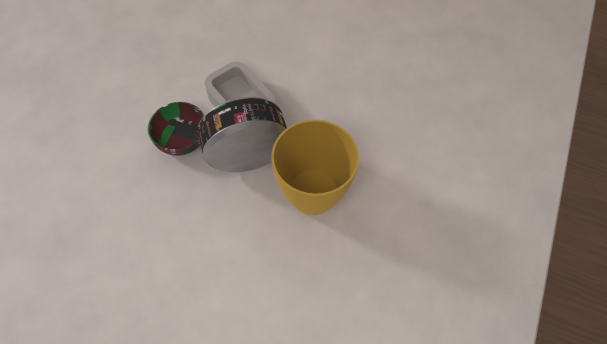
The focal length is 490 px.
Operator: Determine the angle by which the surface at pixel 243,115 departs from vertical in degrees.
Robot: 87
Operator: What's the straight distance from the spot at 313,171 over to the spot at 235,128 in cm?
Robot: 10.3
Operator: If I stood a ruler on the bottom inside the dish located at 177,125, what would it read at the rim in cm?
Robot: 2.1
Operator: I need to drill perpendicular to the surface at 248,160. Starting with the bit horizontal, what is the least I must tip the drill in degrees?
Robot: 0
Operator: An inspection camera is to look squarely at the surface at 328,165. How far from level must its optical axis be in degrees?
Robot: 15
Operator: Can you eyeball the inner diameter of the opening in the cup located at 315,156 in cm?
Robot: 7.3
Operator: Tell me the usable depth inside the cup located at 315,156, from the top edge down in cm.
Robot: 6.9
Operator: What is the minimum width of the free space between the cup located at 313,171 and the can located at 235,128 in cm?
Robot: 0.8
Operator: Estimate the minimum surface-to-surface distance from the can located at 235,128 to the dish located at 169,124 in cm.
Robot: 0.9
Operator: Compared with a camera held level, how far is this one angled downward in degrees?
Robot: 62
